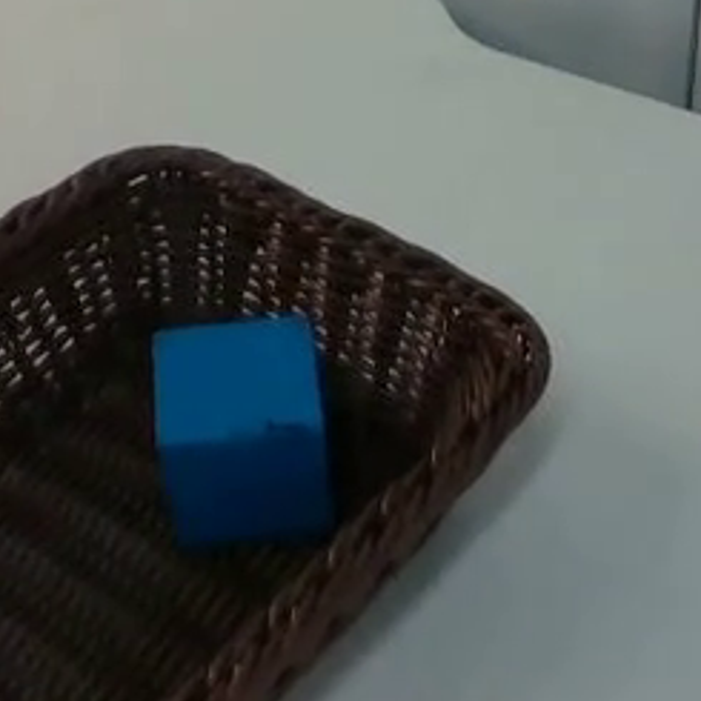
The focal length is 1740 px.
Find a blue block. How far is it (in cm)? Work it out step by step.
Pixel: (241, 433)
Edge pixels: (229, 325), (251, 539)
Span in the image = sqrt((251 - 229)^2 + (539 - 325)^2) = 215 px
Physical span ≈ 6.7 cm
Depth = focal length * physical span / span in the image = 1740 * 6.7 / 215 = 54.2 cm
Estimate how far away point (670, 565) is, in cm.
56.5
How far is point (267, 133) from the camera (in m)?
0.719
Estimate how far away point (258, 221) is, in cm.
59.5
